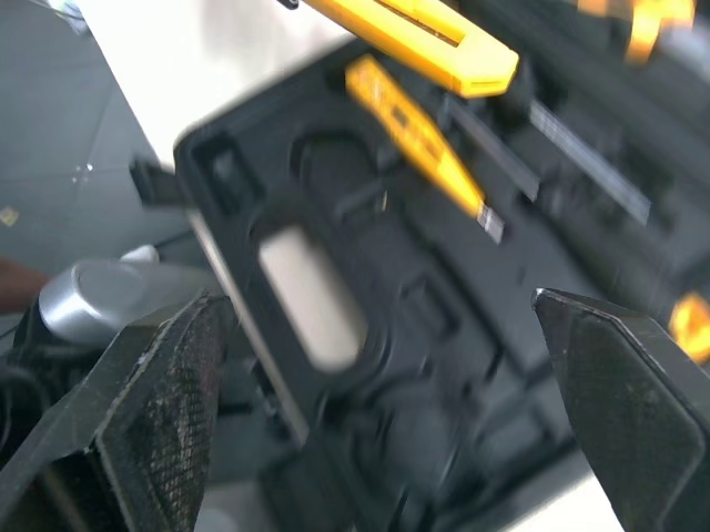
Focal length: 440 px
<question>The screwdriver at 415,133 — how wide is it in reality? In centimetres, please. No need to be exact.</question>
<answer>Close to 2 cm.</answer>
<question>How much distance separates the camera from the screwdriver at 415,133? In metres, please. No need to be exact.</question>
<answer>Looks like 0.22 m.</answer>
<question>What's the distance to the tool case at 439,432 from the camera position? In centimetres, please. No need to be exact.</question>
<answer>About 16 cm.</answer>
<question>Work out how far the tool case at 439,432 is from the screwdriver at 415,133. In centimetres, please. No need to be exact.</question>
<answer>Best guess: 14 cm.</answer>
